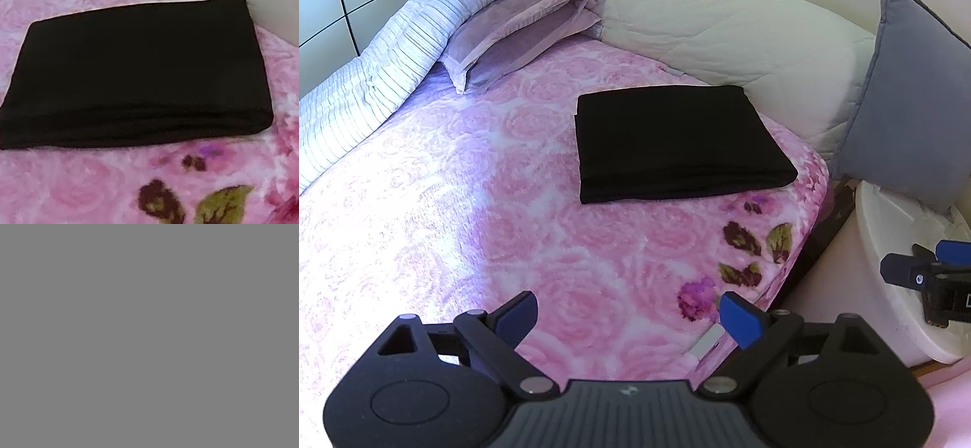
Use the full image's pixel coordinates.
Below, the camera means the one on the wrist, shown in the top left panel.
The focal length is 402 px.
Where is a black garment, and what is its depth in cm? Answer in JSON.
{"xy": [143, 74], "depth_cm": 52.4}
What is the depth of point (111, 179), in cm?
47.0
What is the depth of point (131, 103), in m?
0.493
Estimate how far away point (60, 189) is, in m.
0.464
